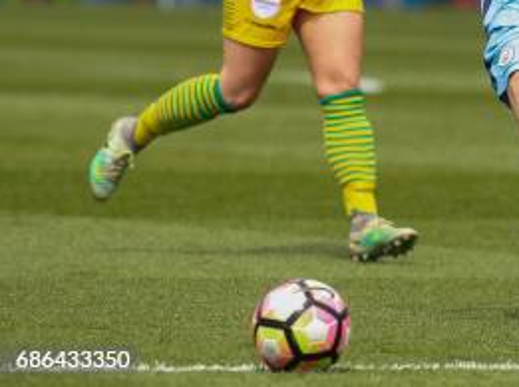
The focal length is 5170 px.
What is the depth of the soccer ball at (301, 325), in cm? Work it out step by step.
Edge pixels: (251, 325), (351, 325)
True span ≈ 28.6 cm
Span in pixels = 351 - 251 = 100 px
Distance from the camera = focal length · true span / span in pixels = 5170 · 28.6 / 100 = 1478.6 cm
